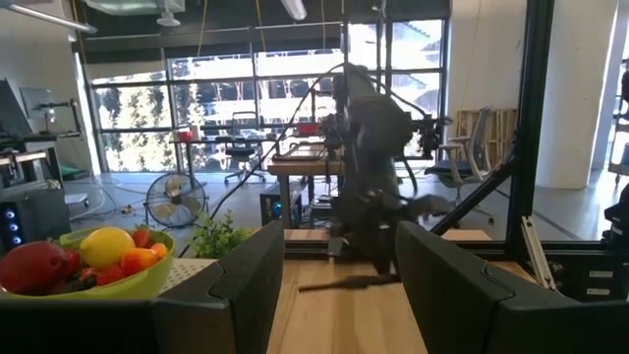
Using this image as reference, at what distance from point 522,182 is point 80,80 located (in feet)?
19.194

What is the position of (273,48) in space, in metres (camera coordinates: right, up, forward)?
(-0.598, 1.832, 4.430)

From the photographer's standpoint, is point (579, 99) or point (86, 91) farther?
point (86, 91)

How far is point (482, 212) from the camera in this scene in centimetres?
313.5

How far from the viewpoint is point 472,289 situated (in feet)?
0.211

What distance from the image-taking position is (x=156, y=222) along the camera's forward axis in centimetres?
317.3

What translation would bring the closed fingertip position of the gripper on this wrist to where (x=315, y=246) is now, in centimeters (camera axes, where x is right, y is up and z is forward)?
(-1.2, -14.7, 68.9)

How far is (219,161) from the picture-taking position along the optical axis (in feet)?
15.205

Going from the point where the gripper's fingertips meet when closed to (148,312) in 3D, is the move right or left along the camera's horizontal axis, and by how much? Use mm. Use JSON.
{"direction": "left", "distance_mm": 28}

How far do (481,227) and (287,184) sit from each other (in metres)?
1.926

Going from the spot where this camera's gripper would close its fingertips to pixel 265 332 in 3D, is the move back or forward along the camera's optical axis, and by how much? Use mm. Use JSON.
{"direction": "back", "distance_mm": 28}

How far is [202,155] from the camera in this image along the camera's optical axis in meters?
4.635

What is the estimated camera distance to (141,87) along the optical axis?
4.724 meters

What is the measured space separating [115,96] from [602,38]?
20.762 feet

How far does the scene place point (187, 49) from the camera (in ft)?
14.974

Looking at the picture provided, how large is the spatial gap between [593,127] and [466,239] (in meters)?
4.045

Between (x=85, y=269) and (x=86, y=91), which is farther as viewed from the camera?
(x=86, y=91)

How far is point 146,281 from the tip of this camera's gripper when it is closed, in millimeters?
263

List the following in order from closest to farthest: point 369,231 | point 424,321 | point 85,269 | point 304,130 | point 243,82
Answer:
1. point 424,321
2. point 85,269
3. point 369,231
4. point 304,130
5. point 243,82

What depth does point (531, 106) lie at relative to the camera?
630 mm

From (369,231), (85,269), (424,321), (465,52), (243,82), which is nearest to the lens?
(424,321)

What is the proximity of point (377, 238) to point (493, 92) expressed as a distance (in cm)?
445.1

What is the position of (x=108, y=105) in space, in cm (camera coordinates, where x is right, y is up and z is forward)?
(-319.0, 114.0, 483.8)

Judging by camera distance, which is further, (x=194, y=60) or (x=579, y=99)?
(x=194, y=60)

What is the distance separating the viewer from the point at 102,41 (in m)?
4.657

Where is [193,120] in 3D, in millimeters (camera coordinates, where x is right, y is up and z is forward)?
(-1849, 892, 4756)

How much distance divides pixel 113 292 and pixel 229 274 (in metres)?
0.266
